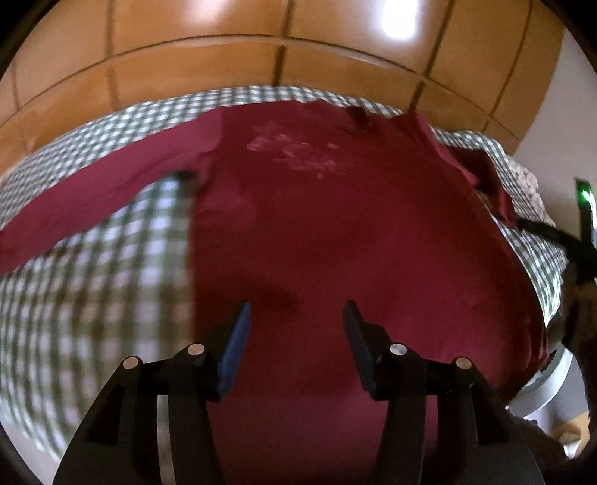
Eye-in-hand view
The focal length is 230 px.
Query: How far does the dark red long-sleeved shirt at pixel (x=336, y=224) lie from the point of view of this shot?
Result: The dark red long-sleeved shirt at pixel (x=336, y=224) sits about 198 millimeters away.
Query: Relative to the camera, is pixel (x=236, y=243) farther off than pixel (x=328, y=69)?
Result: No.
Query: Checking: how far is the dark red long-sleeved shirt at pixel (x=336, y=224) from pixel (x=221, y=103)?
Result: ~329 millimeters
Query: Relative to the camera, is pixel (x=439, y=206) farther off than pixel (x=221, y=103)?
Result: No.
Query: What's the distance from my viewpoint to pixel (x=138, y=346)?
Result: 119 millimeters, roughly.
Query: Does the gap between the lens and pixel (x=331, y=109) exceed 200 millimeters?
Result: Yes.
